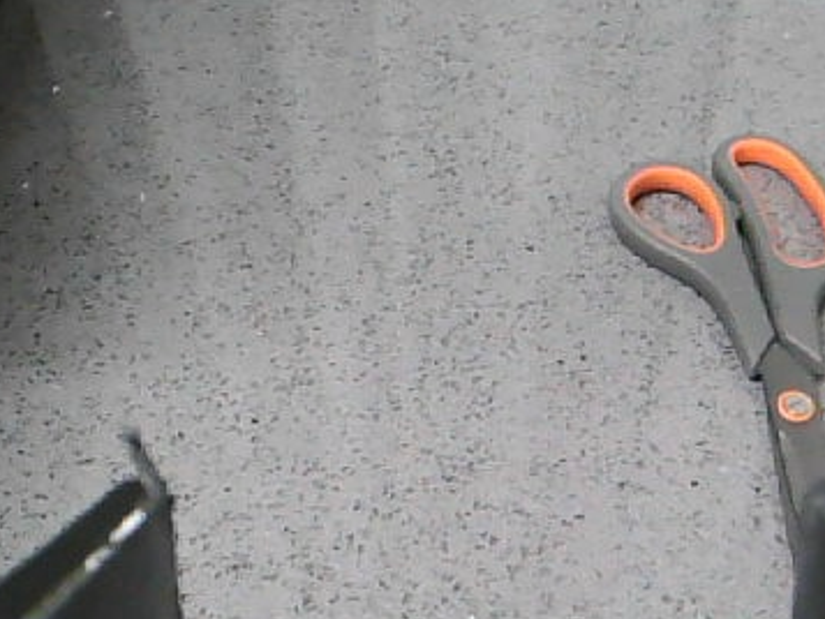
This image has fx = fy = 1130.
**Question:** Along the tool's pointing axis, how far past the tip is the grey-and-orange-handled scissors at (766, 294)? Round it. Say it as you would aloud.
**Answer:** Twenty-three centimetres

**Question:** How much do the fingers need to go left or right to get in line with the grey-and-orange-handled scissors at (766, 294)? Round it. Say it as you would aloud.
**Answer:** Nine centimetres to the right

